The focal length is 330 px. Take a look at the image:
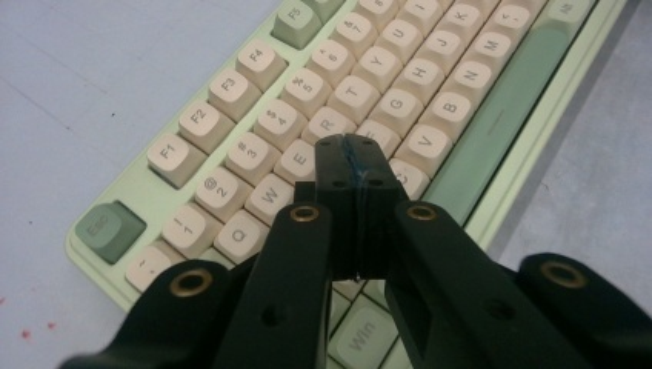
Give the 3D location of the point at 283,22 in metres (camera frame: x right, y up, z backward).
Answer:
(-0.020, 0.075, -0.154)

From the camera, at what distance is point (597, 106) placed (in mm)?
158

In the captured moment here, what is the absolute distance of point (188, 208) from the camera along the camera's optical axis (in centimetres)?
12.7

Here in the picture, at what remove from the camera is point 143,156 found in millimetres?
145

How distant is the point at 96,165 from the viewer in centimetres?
18.5

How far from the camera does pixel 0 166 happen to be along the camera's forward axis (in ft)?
0.633

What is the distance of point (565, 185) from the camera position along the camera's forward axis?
0.146m

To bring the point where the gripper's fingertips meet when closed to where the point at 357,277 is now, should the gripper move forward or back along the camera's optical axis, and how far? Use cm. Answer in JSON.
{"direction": "back", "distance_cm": 1.7}

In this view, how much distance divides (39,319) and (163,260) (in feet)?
0.291

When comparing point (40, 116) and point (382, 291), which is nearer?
point (382, 291)

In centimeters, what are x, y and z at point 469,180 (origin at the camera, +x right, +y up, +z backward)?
(5.4, 0.2, -12.5)

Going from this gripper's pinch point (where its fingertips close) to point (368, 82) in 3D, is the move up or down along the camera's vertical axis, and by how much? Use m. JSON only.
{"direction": "up", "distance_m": 0.040}

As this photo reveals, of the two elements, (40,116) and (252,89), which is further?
(40,116)

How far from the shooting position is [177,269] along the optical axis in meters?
0.065

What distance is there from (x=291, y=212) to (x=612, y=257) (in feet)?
0.447

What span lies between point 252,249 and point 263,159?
0.117 ft

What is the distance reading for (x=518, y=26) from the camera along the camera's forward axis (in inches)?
5.75

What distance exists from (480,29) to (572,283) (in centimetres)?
13.5

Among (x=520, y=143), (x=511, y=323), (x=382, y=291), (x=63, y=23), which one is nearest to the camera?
(x=511, y=323)

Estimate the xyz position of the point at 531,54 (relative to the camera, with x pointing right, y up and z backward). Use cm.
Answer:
(8.8, 5.6, -14.2)

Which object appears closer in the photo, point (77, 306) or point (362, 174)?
point (362, 174)

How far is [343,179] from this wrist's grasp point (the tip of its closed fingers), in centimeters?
1.9

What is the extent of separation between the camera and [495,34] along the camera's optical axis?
0.480 feet

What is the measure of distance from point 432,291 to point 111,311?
6.05 inches

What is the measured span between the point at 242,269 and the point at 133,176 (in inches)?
3.89

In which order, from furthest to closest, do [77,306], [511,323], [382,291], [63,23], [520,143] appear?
1. [63,23]
2. [77,306]
3. [520,143]
4. [382,291]
5. [511,323]

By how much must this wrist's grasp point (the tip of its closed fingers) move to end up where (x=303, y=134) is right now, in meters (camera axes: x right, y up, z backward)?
(-0.014, 0.016, -0.031)
